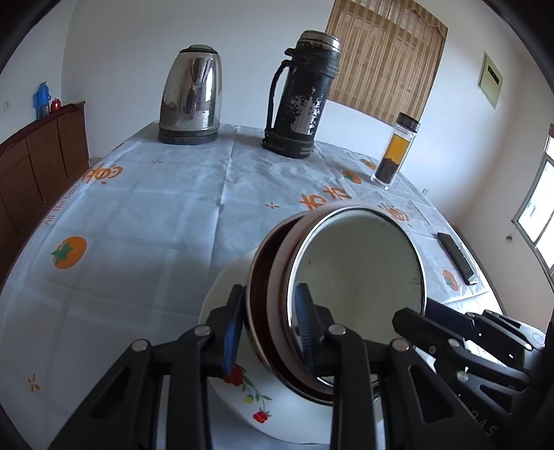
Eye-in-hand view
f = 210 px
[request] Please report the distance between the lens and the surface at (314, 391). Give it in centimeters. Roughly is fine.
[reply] 8 cm.
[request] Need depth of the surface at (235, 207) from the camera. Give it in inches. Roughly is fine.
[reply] 12 in.
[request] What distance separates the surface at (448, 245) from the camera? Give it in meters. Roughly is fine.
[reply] 0.38 m.
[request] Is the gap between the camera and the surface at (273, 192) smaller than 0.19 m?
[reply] No.
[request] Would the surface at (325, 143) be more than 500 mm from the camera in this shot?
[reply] Yes.
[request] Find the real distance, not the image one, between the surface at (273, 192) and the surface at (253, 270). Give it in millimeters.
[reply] 264 mm.
